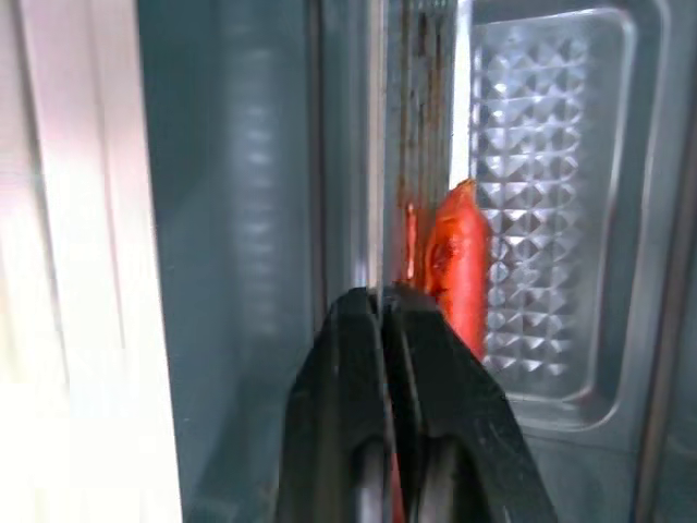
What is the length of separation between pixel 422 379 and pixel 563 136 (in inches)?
10.69

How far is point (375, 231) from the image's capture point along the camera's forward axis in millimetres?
90

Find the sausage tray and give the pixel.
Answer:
[405,233]

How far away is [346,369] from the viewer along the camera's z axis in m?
0.064

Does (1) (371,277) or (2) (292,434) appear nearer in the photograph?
(2) (292,434)

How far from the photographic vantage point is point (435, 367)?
65 mm

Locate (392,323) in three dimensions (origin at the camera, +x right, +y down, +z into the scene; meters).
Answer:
(0.009, 0.011, 0.075)

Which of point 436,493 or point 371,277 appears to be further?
point 371,277

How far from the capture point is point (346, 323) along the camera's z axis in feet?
0.240

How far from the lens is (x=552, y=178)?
28.5 cm

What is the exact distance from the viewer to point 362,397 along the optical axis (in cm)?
6.1

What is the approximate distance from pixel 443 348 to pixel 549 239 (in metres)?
0.255

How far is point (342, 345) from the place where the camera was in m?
0.069

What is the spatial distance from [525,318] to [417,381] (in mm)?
267

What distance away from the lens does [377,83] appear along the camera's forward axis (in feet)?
0.260

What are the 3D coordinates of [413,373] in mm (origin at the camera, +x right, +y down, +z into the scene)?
(11, 17, 64)

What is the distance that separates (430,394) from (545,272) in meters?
0.264
